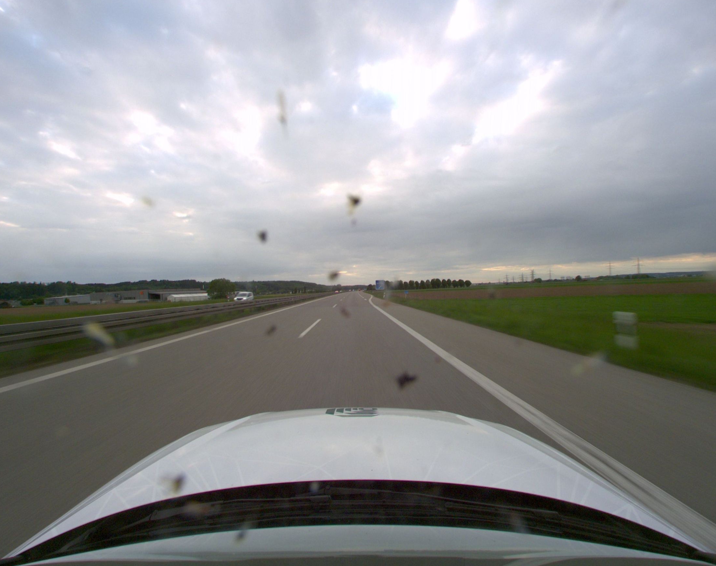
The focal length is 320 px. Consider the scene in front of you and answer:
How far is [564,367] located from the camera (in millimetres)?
6036

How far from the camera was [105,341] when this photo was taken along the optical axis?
9301mm

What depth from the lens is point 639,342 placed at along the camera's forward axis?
6.50 meters

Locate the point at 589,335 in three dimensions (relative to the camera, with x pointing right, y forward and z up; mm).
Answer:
(5827, 8170, -1319)

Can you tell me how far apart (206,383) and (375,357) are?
11.3 feet

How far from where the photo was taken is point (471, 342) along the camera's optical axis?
893cm

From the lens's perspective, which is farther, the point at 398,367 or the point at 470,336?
the point at 470,336

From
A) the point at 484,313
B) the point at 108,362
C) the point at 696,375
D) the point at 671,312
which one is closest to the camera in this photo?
the point at 696,375

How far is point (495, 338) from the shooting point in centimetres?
963

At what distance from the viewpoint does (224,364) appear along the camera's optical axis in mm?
6374

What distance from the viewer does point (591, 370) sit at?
5808mm

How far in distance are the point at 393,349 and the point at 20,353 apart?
8.39 meters

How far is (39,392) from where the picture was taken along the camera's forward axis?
15.4ft

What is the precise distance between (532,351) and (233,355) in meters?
7.06

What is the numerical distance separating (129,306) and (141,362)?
33794 millimetres

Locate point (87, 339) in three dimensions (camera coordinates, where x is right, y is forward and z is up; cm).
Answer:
(-817, 923, -168)

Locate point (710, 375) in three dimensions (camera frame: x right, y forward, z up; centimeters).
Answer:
(536, 499, -139)

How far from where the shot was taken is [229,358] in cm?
695

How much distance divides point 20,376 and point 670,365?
1164 centimetres

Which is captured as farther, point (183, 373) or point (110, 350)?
point (110, 350)

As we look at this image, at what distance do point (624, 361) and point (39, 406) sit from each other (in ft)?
32.1

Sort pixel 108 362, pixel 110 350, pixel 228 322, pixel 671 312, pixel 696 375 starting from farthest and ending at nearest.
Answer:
pixel 671 312 > pixel 228 322 > pixel 110 350 > pixel 108 362 > pixel 696 375

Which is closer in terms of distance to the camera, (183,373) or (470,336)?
(183,373)
